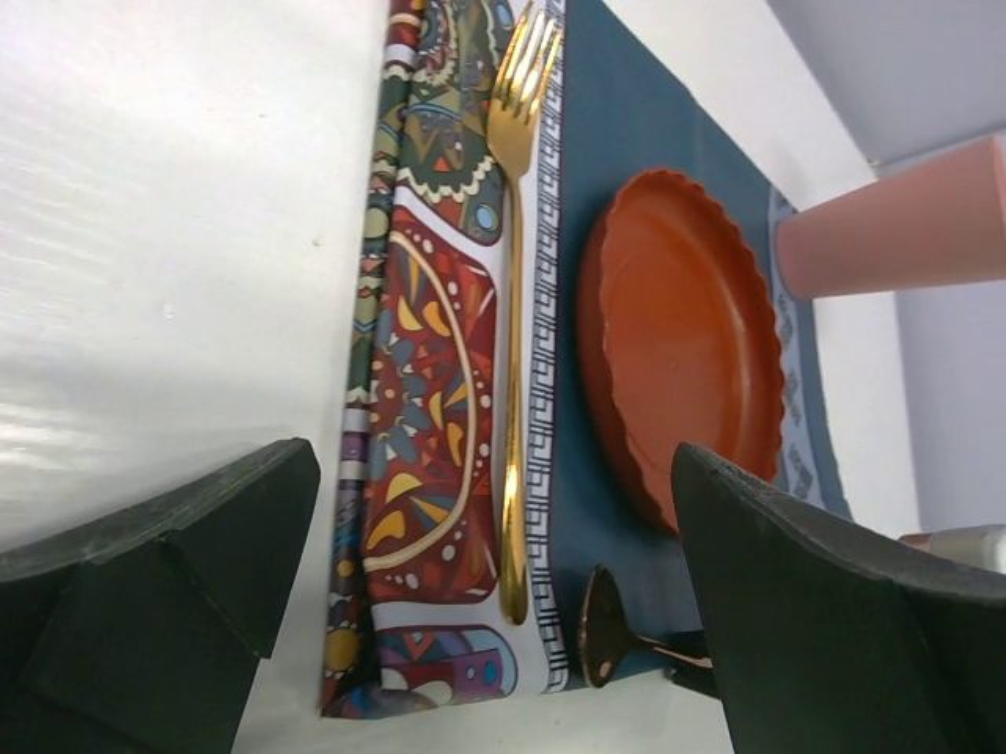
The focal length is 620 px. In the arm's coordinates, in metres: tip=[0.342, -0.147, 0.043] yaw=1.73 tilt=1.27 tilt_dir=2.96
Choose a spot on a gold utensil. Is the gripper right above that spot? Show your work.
Gold utensil: pixel (522, 82)
Going straight down, the gripper lands at: (422, 457)
Offset right in the image ~ 0.043 m
Offset up in the image ~ 0.146 m
Image right, in the arm's axes = (cos(yaw), sin(yaw)) = (cos(1.73), sin(1.73)) = (-0.159, 0.987)
Image up, in the arm's axes = (-sin(yaw), cos(yaw)) = (-0.987, -0.159)
Move = offset right * image right + offset up * image up = 0.043 * (-0.159, 0.987) + 0.146 * (-0.987, -0.159) = (-0.151, 0.019) m
Goal = tip + move = (0.342, -0.147) + (-0.151, 0.019) = (0.191, -0.128) m
Length of the move = sqrt((-0.151)**2 + 0.019**2) = 0.152 m
Lined up (within 0.02 m)? 0.152 >= 0.02, so no
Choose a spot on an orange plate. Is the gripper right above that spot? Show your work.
Orange plate: pixel (676, 322)
Going straight down, the gripper lands at: (422, 457)
Offset right in the image ~ 0.161 m
Offset up in the image ~ 0.081 m
Image right, in the arm's axes = (cos(yaw), sin(yaw)) = (cos(1.73), sin(1.73)) = (-0.159, 0.987)
Image up, in the arm's axes = (-sin(yaw), cos(yaw)) = (-0.987, -0.159)
Move = offset right * image right + offset up * image up = 0.161 * (-0.159, 0.987) + 0.081 * (-0.987, -0.159) = (-0.106, 0.146) m
Goal = tip + move = (0.342, -0.147) + (-0.106, 0.146) = (0.236, -0.001) m
Length of the move = sqrt((-0.106)**2 + 0.146**2) = 0.180 m
Lined up (within 0.02 m)? 0.180 >= 0.02, so no
